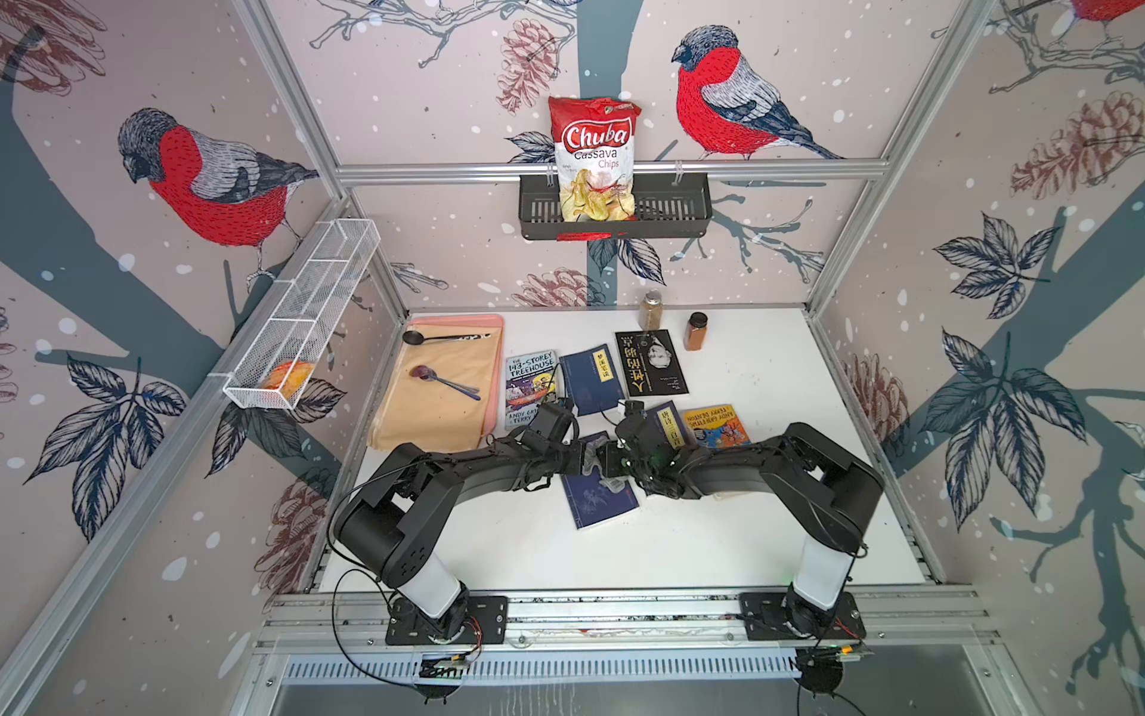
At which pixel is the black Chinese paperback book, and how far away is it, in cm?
(651, 366), 108.5 cm
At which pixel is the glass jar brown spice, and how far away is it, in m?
(652, 306), 1.119 m
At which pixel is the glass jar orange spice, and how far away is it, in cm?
(695, 331), 108.3 cm
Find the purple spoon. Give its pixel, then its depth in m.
(422, 372), 1.090 m
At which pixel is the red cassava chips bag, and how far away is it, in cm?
(594, 139), 83.0 cm
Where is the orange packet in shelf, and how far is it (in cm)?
(295, 376), 68.8 cm
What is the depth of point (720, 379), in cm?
108.3
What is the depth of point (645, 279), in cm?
123.1
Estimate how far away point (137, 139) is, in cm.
56.1
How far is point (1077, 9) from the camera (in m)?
0.60
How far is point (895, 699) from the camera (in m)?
0.68
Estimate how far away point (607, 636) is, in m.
0.74
